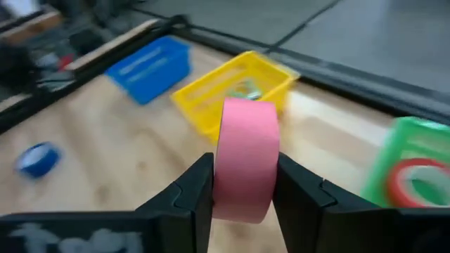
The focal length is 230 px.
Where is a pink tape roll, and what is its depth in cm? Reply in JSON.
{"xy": [249, 138], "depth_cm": 9.4}
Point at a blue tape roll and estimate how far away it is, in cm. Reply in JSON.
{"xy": [38, 160], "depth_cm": 38.1}
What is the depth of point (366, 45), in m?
1.822
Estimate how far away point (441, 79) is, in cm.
142.8
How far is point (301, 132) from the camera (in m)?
0.318
